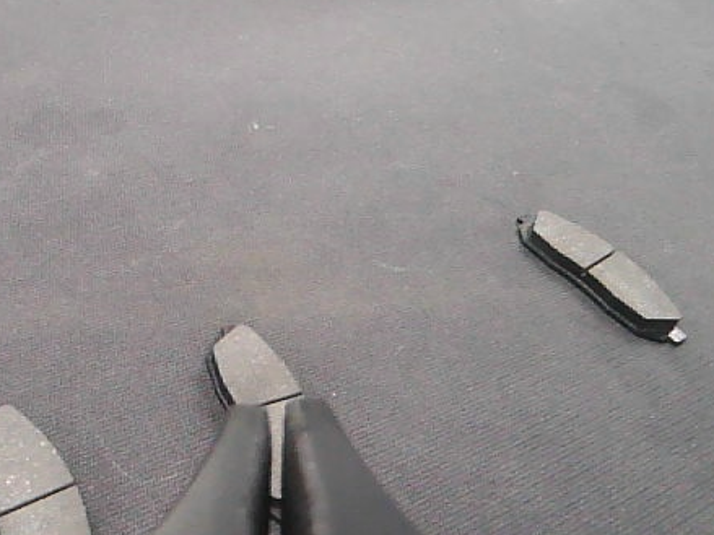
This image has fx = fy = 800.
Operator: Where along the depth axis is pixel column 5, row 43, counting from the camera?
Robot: 22.3 in.
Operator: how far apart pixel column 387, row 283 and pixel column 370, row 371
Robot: 2.6 in.
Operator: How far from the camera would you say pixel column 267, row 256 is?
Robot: 18.0 in.
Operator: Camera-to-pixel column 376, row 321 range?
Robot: 17.1 in.
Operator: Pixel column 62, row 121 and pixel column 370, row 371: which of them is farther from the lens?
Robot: Pixel column 62, row 121.
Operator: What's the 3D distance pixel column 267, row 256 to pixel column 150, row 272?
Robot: 2.7 in.
